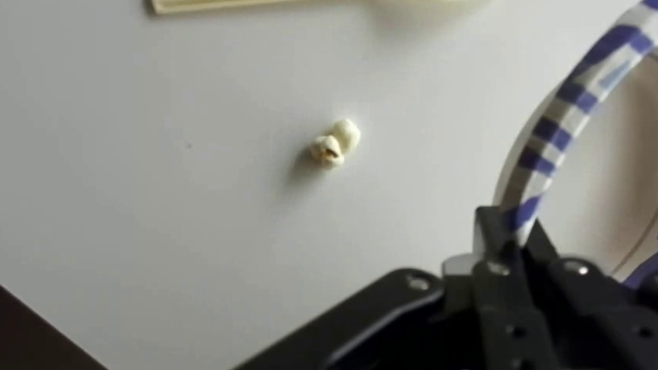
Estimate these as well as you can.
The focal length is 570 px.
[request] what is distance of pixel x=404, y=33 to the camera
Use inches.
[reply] Depth: 9.8 inches.
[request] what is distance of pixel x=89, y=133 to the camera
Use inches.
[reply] Depth: 8.9 inches.
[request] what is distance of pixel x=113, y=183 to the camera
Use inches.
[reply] Depth: 9.1 inches.
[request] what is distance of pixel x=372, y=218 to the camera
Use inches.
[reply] Depth: 10.5 inches.
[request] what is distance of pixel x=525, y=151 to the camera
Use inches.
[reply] Depth: 5.4 inches.
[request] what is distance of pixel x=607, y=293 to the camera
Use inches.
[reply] Depth: 4.4 inches.
